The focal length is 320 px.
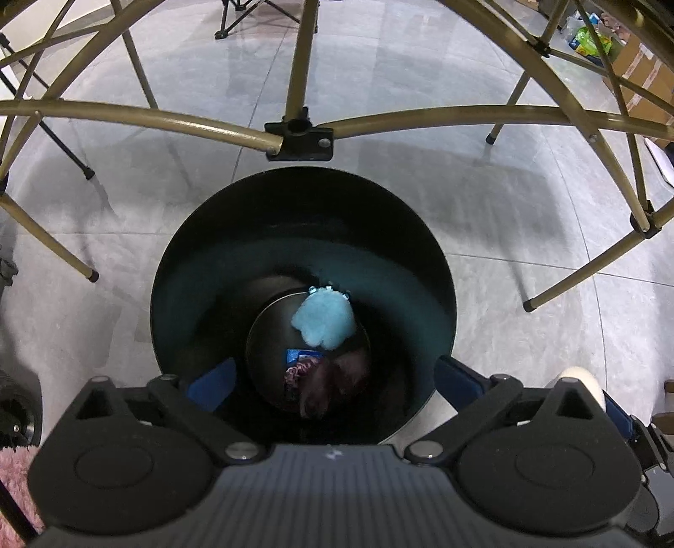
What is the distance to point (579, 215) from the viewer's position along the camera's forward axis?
0.62 meters

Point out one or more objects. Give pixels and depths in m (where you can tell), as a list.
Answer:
- small blue scrap [299, 354]: 0.427 m
- dim purple-pink satin cloth [318, 388]
- black bin [437, 270]: 0.229 m

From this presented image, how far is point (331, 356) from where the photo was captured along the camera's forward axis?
1.410 feet

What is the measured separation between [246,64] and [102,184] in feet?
1.68

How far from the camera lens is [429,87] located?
0.72m

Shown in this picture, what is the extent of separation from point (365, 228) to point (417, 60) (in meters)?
0.84

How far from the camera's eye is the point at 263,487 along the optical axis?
1.90 inches

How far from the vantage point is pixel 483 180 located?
0.61 meters

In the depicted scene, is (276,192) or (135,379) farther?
(135,379)

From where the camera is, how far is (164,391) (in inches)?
3.18

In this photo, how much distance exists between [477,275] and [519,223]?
0.18 metres

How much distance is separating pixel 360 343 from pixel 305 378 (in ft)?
0.31

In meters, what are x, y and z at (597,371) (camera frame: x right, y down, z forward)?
(0.556, 0.188, 0.479)

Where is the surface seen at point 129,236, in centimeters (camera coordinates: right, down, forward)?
(-39.8, -8.9, 50.8)

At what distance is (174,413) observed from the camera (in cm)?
7.1

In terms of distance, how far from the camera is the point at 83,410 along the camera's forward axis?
0.06 meters

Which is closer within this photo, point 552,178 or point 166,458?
point 166,458

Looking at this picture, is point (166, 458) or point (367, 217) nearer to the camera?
point (166, 458)
